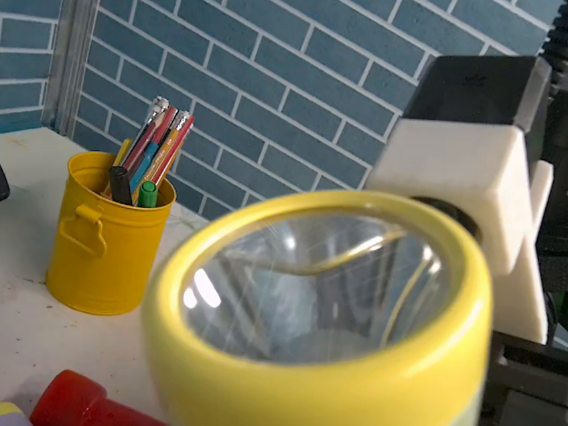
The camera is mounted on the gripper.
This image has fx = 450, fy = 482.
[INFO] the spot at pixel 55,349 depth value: 0.39m
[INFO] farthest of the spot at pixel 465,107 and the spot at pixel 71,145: the spot at pixel 71,145
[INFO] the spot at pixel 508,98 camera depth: 0.10m
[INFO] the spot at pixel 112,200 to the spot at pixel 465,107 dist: 0.34m
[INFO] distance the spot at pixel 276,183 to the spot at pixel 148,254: 0.31m
